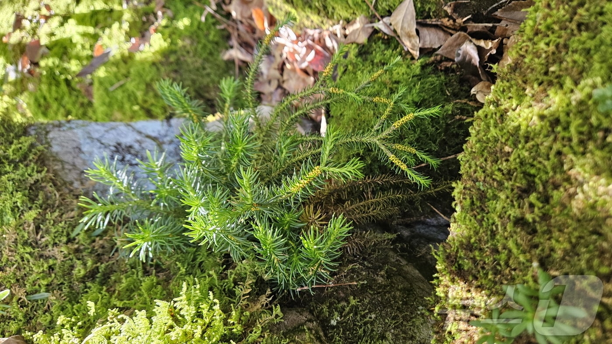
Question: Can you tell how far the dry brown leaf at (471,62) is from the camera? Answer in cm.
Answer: Maybe 21.2 centimetres.

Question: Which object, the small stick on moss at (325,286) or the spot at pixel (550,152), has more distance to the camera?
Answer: The small stick on moss at (325,286) sits farther back.

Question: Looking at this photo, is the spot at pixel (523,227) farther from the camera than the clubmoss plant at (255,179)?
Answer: No.

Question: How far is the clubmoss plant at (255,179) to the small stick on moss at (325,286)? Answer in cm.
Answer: 6.6 centimetres

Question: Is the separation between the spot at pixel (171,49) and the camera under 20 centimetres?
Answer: No.

